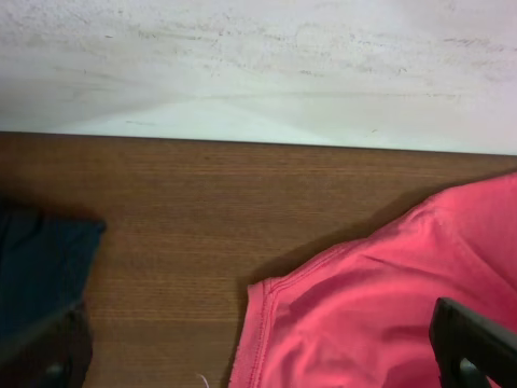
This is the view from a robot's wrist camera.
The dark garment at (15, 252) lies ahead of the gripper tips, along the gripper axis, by 0.108 meters.
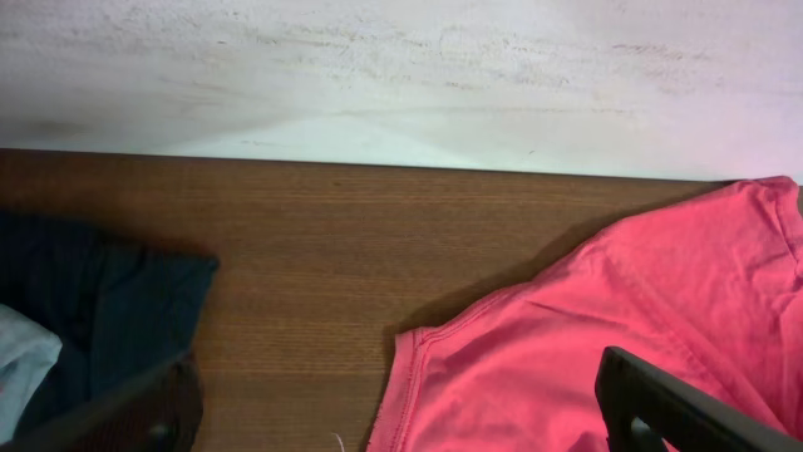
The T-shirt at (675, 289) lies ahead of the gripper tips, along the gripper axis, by 0.191 meters.
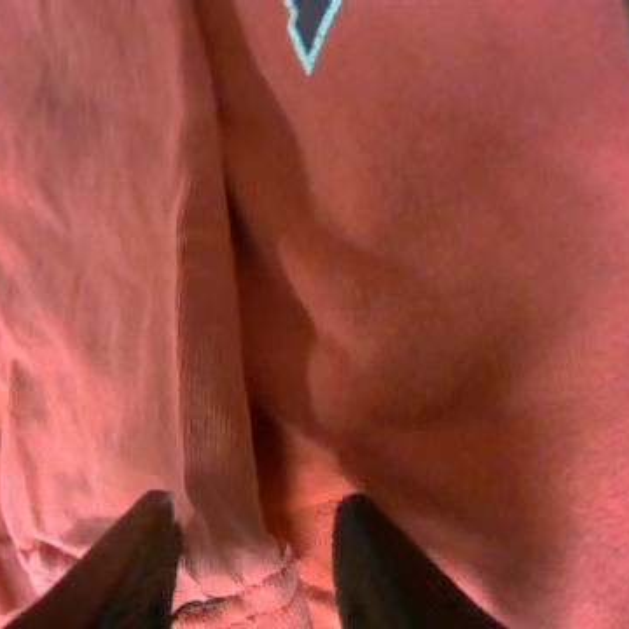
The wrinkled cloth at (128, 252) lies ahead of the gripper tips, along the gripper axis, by 0.038 meters.
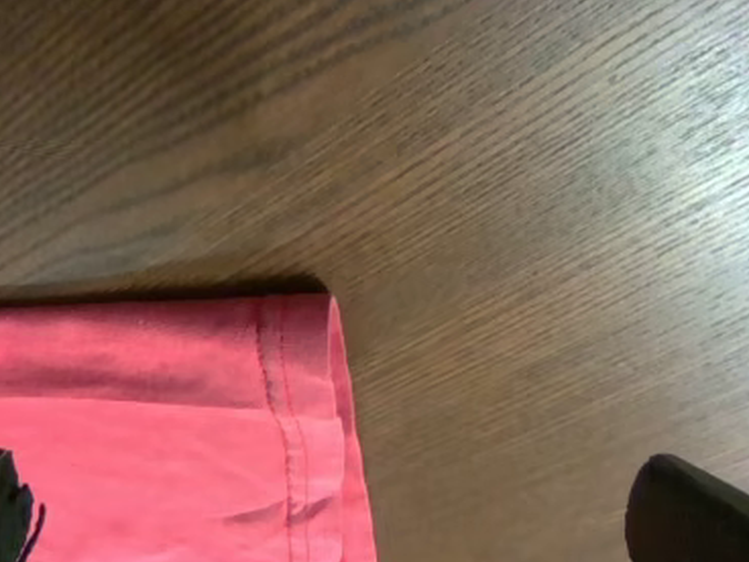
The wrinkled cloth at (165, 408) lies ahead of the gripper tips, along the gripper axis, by 0.091 meters.
